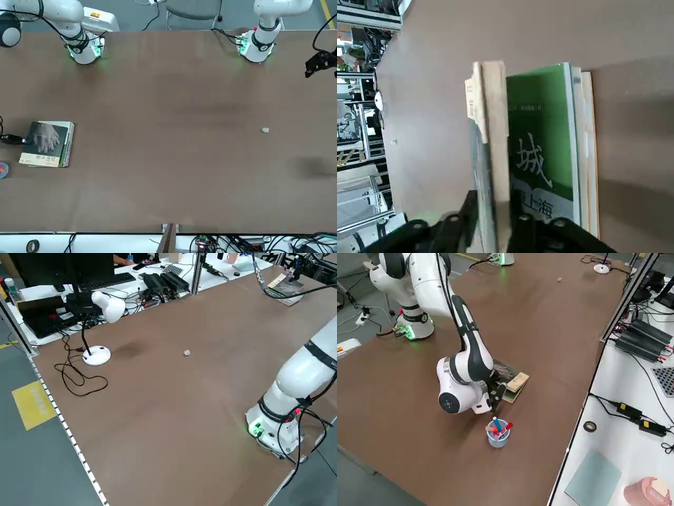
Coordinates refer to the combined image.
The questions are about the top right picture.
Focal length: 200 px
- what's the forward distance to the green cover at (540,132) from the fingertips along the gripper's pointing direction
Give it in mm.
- 38 mm.
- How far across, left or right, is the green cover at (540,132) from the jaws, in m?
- 0.039 m right.
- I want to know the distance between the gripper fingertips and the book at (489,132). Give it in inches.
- 2.3 in.
